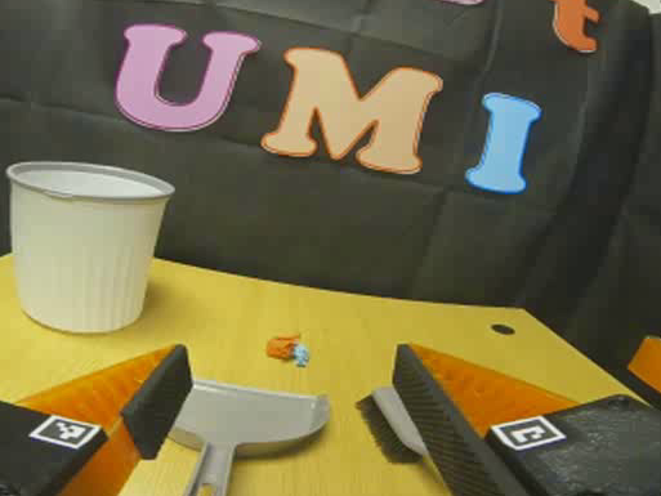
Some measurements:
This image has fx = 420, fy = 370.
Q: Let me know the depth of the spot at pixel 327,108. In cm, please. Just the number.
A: 69.9
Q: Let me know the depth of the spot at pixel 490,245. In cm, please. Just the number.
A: 79.4
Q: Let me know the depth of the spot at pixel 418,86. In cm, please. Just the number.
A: 70.8
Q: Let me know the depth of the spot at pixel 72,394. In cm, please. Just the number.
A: 9.3
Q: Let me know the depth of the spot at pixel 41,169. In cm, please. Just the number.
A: 43.8
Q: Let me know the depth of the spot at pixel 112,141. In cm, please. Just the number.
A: 66.1
